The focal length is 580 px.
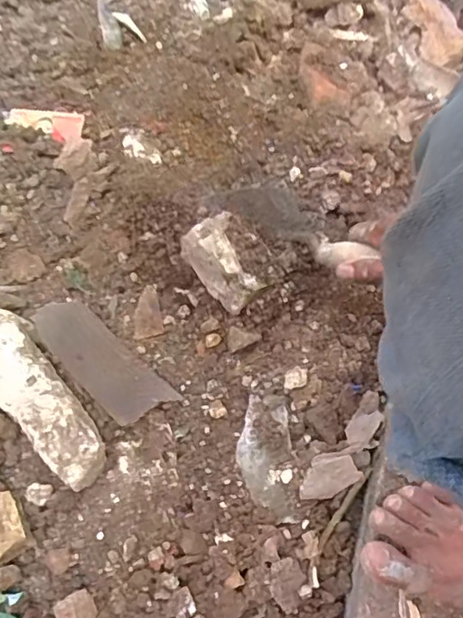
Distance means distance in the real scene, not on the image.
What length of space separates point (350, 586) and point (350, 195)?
0.434 meters

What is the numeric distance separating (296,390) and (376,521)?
149 millimetres

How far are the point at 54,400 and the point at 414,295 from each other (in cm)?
39.2

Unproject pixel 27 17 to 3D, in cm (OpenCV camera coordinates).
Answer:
(-24.1, -33.4, 75.8)

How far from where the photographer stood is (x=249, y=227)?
0.600 meters

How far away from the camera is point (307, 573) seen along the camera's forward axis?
18.71 inches

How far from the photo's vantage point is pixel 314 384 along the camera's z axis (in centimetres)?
55.2

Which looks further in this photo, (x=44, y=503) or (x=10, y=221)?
(x=10, y=221)

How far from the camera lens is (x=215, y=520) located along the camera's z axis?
19.11 inches

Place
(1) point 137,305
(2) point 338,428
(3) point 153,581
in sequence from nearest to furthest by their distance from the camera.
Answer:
(3) point 153,581 < (2) point 338,428 < (1) point 137,305

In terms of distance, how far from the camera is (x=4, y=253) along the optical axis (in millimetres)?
623

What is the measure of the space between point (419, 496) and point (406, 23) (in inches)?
27.55

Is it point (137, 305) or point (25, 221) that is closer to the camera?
point (137, 305)

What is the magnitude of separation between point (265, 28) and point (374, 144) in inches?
8.29

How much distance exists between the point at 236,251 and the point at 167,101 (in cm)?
24.5

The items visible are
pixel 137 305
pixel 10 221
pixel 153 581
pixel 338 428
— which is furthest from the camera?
pixel 10 221

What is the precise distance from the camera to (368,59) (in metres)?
0.792

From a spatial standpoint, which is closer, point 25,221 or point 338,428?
point 338,428

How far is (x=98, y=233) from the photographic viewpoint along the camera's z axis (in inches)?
24.72

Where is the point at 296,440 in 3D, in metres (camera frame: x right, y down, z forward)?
(0.062, 0.126, 0.530)

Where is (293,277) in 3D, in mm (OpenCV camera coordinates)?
(63, -26, 594)

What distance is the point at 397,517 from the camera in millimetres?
441

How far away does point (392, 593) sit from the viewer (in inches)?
17.19
